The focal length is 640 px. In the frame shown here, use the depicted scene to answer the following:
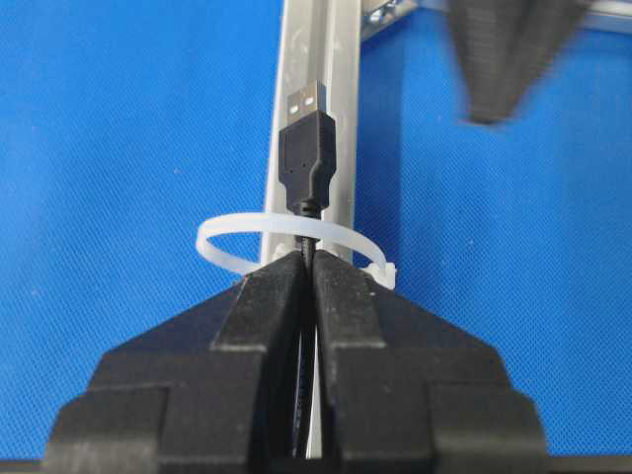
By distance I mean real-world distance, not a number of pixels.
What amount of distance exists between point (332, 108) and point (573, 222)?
0.343ft

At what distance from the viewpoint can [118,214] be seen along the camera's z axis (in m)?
0.236

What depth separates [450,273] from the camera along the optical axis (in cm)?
23.7

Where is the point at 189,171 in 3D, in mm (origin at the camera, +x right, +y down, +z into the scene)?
(-47, -29, 246)

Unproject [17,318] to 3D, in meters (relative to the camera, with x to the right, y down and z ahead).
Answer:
(-0.100, 0.024, 0.217)

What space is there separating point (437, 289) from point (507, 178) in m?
0.058

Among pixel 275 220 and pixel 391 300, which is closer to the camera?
pixel 391 300

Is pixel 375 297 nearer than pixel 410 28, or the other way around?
pixel 375 297

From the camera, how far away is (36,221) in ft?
0.762

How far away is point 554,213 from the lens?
9.90 inches

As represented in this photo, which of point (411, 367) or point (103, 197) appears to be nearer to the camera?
point (411, 367)

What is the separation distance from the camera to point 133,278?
22.7cm

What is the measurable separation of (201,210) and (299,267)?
0.111 metres

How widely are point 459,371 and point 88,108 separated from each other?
0.212 meters

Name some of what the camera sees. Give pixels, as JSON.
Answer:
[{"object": "silver frame rail", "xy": [341, 118]}]

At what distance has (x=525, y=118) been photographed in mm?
269

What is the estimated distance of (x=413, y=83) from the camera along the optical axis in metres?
0.272

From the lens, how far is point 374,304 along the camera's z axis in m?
0.111
